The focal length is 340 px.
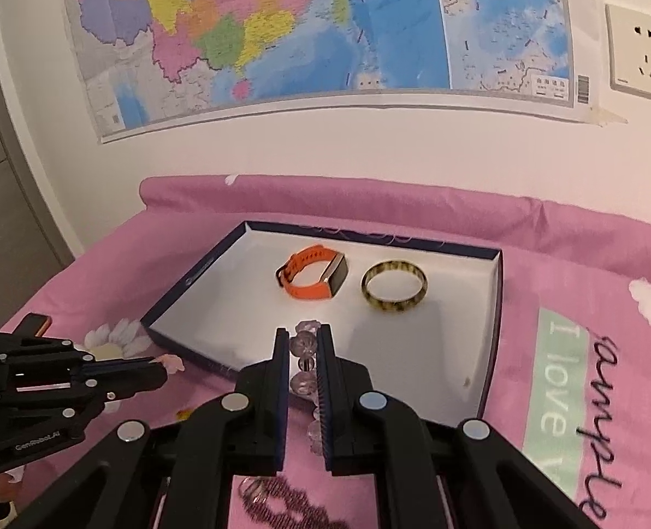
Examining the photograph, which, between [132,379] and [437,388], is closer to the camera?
[132,379]

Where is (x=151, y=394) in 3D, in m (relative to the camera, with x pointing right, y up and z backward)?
(-0.152, -0.118, -0.252)

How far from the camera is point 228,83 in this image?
0.41 meters

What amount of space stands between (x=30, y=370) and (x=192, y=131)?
46.8 cm

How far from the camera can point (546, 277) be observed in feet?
0.88

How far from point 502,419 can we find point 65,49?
1.05 meters

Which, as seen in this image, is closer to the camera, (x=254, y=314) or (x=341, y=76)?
(x=254, y=314)

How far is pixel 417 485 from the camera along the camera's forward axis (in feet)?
0.17

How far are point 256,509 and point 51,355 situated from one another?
0.543ft

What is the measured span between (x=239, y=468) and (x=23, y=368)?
7.26 inches

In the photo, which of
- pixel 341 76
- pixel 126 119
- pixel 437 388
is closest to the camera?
pixel 437 388

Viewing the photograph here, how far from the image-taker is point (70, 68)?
548mm

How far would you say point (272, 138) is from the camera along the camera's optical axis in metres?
0.44

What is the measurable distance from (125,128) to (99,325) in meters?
0.47

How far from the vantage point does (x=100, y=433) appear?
0.22m

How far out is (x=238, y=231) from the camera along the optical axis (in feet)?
1.31

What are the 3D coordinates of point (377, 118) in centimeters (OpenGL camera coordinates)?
(6.2, 16.7, -35.8)

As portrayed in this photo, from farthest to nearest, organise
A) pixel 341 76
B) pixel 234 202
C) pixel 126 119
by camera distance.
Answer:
pixel 126 119 > pixel 234 202 > pixel 341 76

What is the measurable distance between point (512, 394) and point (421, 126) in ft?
0.93

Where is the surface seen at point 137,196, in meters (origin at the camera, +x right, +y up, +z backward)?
(-0.461, 0.166, -0.720)

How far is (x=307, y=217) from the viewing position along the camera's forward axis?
41.0 centimetres

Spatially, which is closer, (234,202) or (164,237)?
(164,237)

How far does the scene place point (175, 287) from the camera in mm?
322
